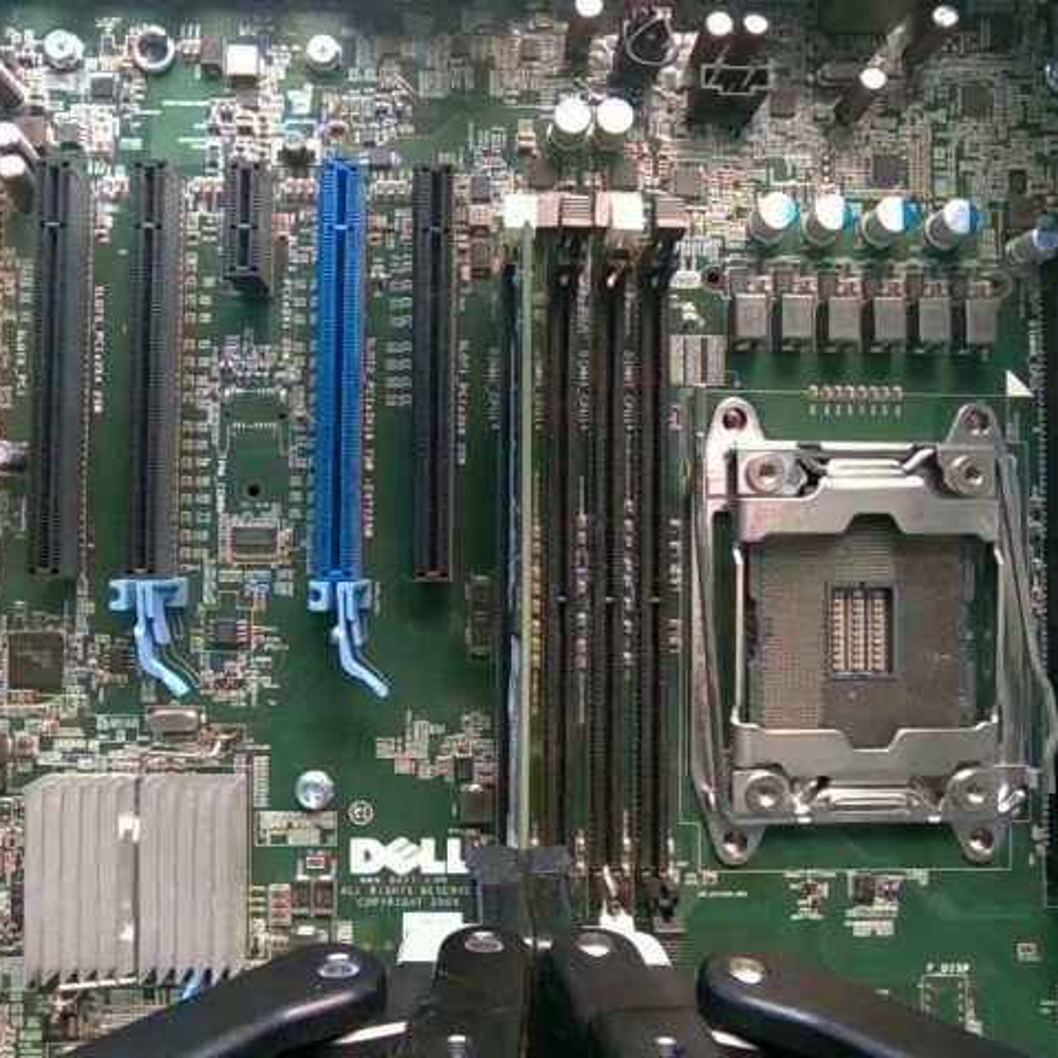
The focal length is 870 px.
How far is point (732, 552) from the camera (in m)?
0.192
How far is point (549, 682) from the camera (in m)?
0.191
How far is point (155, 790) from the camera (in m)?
0.183
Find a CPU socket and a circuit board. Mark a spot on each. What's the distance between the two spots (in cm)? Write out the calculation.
CPU socket: pixel (871, 684), depth ~ 19.2 cm
Circuit board: pixel (126, 660), depth ~ 19.0 cm
Difference across the image ~ 16.5 cm
Depth difference = 19.2 - 19.0 = 0.2 cm
Straight-line distance = sqrt(difference across the image**2 + depth difference**2) = sqrt(16.5**2 + 0.2**2) = 16.5 cm
